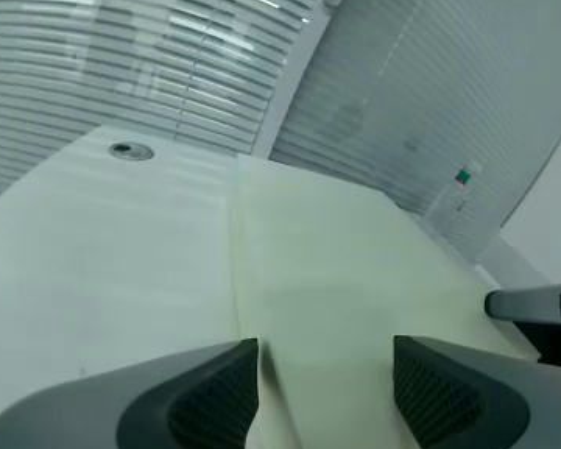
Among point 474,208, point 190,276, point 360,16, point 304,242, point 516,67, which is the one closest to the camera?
point 304,242

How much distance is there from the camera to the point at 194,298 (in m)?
0.18

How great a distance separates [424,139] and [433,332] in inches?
22.42

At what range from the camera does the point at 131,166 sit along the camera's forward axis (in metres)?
0.30

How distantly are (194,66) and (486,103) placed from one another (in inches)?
28.83

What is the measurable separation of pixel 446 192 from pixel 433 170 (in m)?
0.14

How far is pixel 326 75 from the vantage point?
1.329ft

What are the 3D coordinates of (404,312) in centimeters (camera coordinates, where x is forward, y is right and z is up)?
(11.0, 6.6, -4.8)

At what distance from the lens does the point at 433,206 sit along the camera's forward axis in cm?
50.1

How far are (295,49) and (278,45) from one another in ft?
0.10

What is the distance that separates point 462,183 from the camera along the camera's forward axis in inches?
17.08

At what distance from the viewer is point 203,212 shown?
0.28m

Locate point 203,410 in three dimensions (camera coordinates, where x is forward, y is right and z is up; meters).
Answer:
(0.055, -0.024, -0.051)

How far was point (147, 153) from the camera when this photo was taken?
348mm

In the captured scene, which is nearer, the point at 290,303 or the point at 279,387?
the point at 279,387

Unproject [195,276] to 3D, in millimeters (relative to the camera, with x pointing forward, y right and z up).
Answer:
(198, -73, -44)

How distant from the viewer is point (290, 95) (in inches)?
15.94

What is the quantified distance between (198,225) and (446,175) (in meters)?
0.69

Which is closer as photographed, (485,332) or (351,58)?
(485,332)

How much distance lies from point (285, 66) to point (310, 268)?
1.307 feet

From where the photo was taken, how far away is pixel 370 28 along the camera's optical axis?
1.167ft

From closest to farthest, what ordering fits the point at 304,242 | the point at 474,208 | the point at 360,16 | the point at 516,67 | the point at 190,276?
the point at 304,242
the point at 190,276
the point at 360,16
the point at 516,67
the point at 474,208

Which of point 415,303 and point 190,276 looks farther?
point 190,276
